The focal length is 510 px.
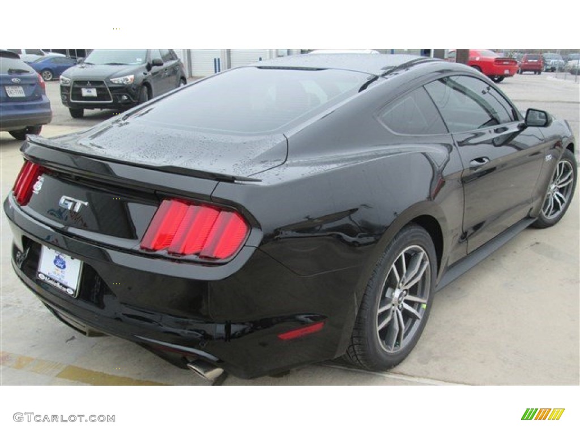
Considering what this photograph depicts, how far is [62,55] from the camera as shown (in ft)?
90.0

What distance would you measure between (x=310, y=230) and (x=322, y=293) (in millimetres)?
264

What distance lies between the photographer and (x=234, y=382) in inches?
98.0

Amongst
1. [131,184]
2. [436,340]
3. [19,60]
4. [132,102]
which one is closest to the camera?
[131,184]

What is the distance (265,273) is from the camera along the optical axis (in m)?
1.89

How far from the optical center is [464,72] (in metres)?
3.30

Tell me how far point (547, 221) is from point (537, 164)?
2.90ft

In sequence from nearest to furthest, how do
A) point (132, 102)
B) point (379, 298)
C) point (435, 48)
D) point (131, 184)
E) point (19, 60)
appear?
1. point (131, 184)
2. point (379, 298)
3. point (435, 48)
4. point (19, 60)
5. point (132, 102)

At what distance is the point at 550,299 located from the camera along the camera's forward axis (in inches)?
130

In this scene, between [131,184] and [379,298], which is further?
[379,298]

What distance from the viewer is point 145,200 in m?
1.98

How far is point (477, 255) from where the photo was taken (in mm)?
3309

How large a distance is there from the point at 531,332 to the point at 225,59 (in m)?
24.2

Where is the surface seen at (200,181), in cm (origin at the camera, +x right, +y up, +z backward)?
(-33, 13, -188)

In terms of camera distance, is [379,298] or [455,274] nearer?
[379,298]

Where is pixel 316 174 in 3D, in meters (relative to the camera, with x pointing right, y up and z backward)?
(0.11, 0.18, -2.08)

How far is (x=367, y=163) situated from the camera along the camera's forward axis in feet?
7.52

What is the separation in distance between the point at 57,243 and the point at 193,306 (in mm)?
720

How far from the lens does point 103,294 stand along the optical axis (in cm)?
207

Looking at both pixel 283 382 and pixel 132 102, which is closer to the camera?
pixel 283 382

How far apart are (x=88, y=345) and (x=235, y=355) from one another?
4.11ft

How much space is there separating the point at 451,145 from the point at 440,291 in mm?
1036

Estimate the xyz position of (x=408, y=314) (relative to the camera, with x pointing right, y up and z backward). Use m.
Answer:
(0.62, -0.51, -2.68)
